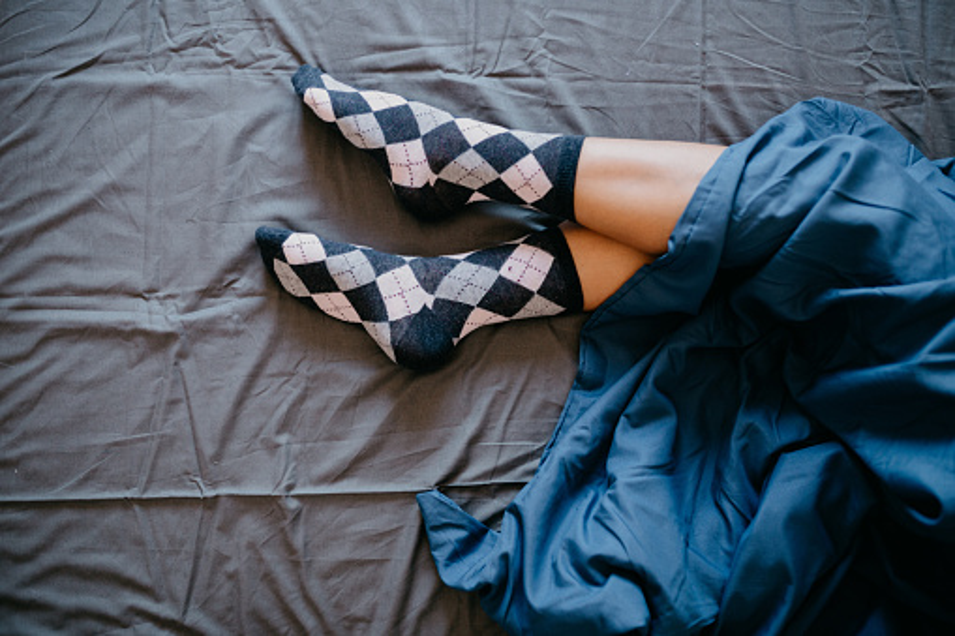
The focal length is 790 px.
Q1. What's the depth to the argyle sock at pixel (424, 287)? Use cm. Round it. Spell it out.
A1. Eighty-nine centimetres.

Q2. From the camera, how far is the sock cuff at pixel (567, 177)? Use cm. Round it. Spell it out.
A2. Eighty-five centimetres.

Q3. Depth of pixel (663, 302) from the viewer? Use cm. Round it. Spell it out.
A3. Eighty-one centimetres.

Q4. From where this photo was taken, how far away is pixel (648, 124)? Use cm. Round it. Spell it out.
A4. Ninety-three centimetres.

